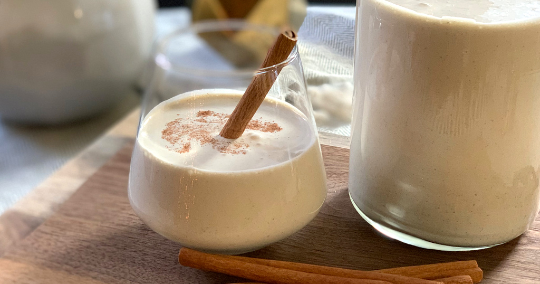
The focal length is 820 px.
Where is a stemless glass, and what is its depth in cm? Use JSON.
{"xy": [220, 167], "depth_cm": 32.1}
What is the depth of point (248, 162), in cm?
32.4
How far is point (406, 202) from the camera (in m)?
0.350
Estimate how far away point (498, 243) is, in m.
0.353
